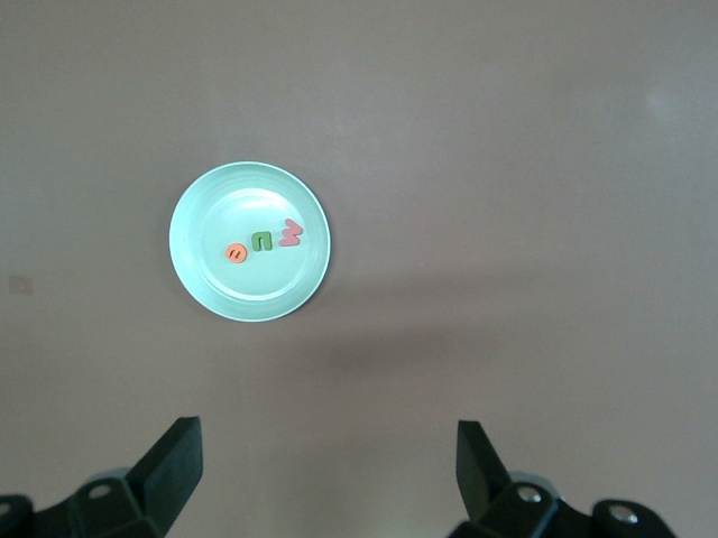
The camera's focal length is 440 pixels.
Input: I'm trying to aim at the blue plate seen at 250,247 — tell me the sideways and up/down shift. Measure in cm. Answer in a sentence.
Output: Correction is 12.7 centimetres to the left and 4.4 centimetres up.
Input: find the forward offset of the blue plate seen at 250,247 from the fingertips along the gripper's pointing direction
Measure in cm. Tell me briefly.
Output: Still 40.1 centimetres.
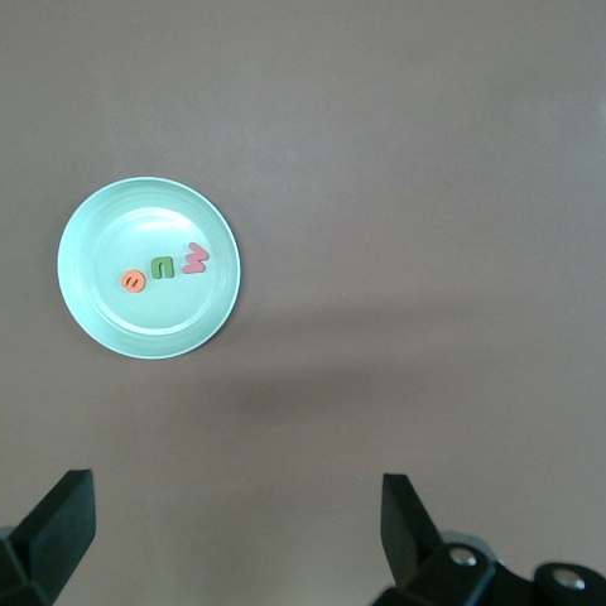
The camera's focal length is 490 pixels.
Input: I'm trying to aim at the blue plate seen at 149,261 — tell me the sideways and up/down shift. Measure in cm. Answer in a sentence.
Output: Correction is 12.6 centimetres to the left and 6.3 centimetres up.
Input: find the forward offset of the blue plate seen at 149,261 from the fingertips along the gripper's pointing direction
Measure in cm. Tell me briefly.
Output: Still 39.7 centimetres.
